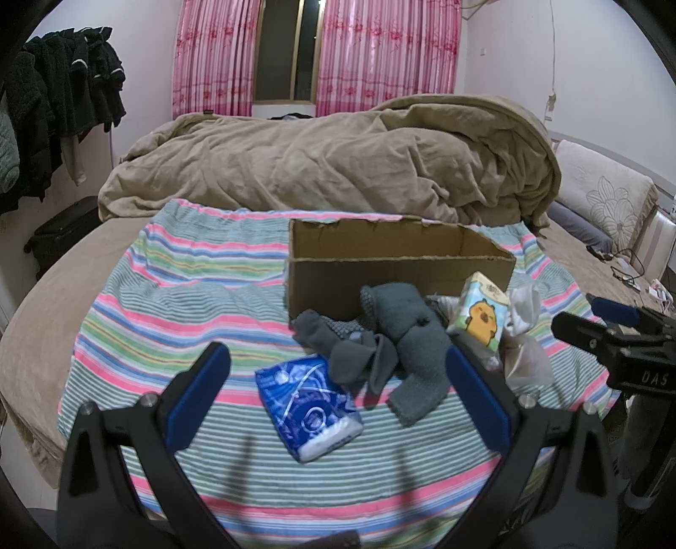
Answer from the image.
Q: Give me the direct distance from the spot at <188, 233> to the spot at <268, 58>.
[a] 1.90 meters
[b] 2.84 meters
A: b
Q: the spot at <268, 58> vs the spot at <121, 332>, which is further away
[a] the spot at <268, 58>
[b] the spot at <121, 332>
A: a
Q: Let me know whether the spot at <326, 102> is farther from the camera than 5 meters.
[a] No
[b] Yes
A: a
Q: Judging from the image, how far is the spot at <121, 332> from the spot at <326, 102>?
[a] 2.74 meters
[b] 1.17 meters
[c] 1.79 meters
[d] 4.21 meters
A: a
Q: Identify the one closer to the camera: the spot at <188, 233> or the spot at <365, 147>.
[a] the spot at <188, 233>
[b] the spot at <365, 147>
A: a
